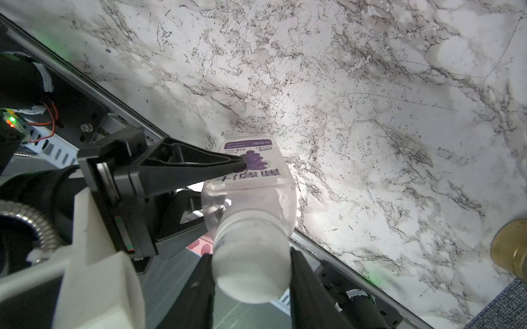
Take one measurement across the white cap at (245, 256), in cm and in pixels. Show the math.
True span ~ 3.5 cm
Edge pixels: (212, 256), (290, 256)
Apparent span = 290 - 212 = 78 px
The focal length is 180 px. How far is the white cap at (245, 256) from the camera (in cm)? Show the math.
Depth = focal length * true span / apparent span = 180 * 3.5 / 78 = 8.1 cm
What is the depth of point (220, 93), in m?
0.266
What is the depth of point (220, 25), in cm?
25.0
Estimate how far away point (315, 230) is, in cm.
31.7
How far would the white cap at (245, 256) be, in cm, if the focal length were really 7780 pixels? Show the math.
Depth = focal length * true span / apparent span = 7780 * 3.5 / 78 = 349.1 cm
